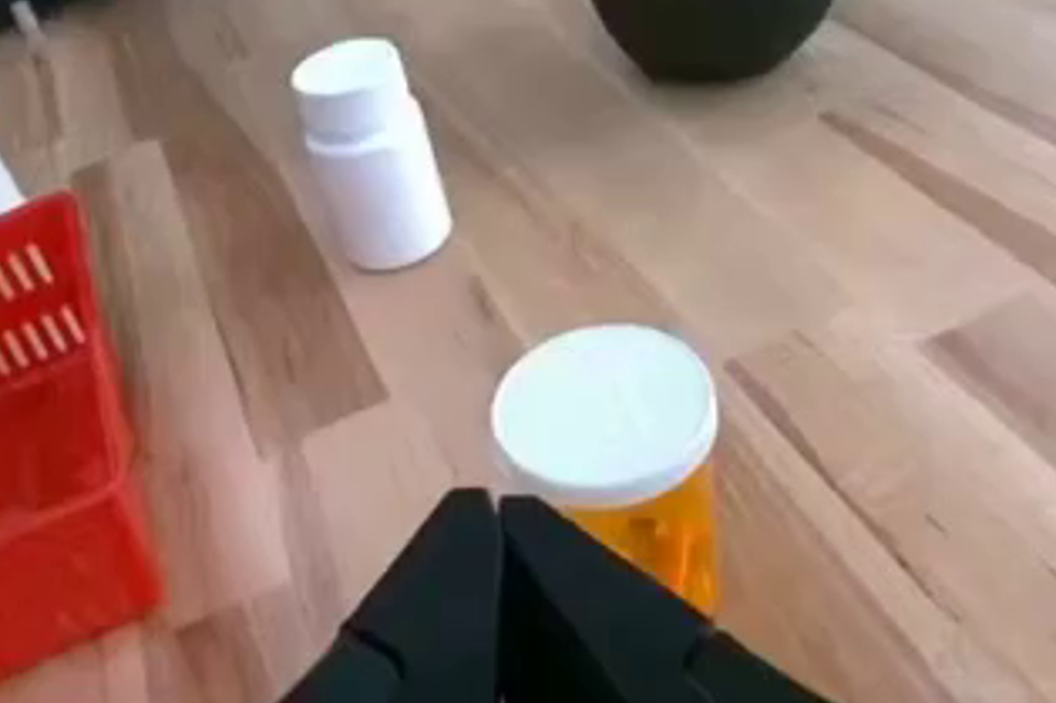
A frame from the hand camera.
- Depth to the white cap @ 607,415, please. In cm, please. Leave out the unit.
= 21.6
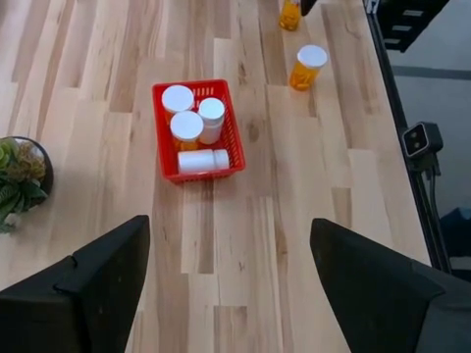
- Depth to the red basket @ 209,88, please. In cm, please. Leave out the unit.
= 48.3
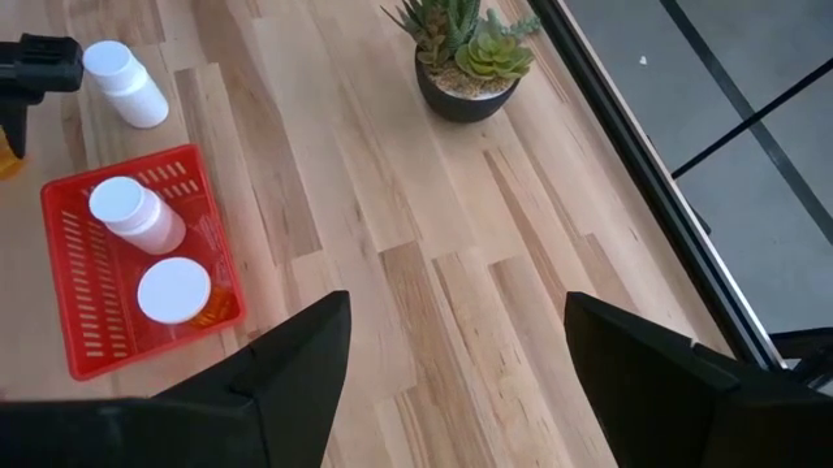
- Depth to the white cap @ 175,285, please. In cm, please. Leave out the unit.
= 28.6
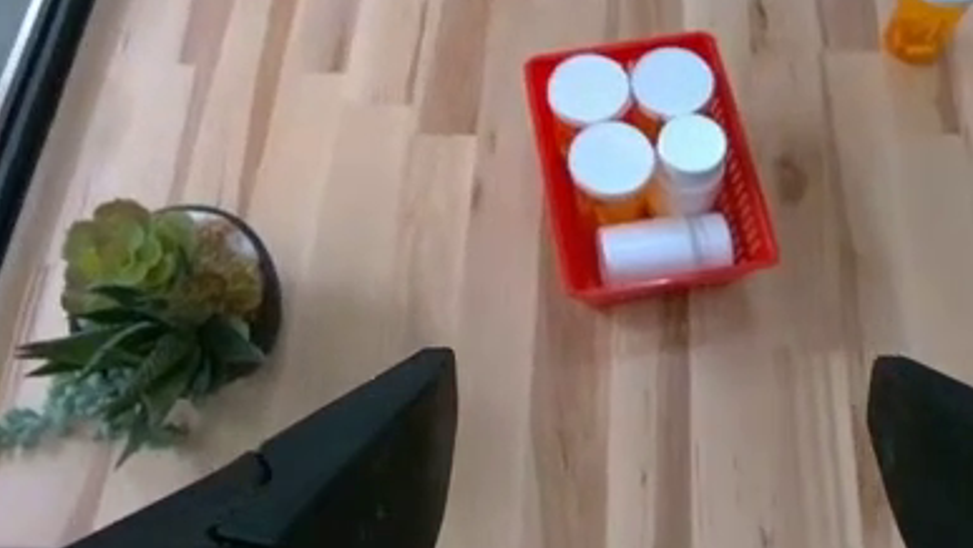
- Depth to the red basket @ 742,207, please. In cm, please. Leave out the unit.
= 44.7
